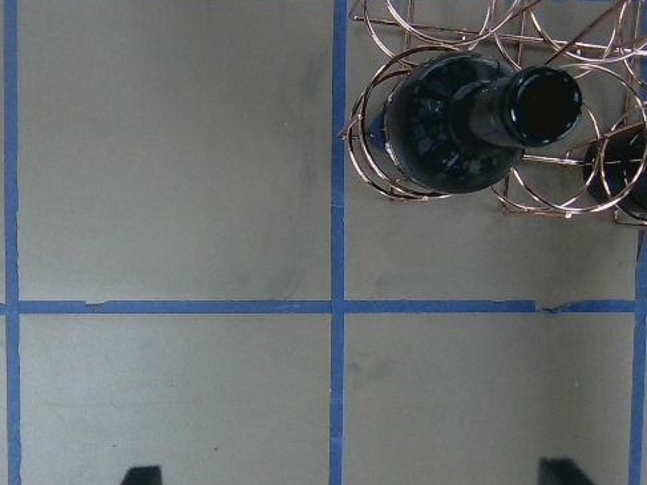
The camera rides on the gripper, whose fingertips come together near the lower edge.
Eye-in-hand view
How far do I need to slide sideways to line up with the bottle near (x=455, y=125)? 0.057 m right
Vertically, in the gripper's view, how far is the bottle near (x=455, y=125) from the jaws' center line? 0.103 m up
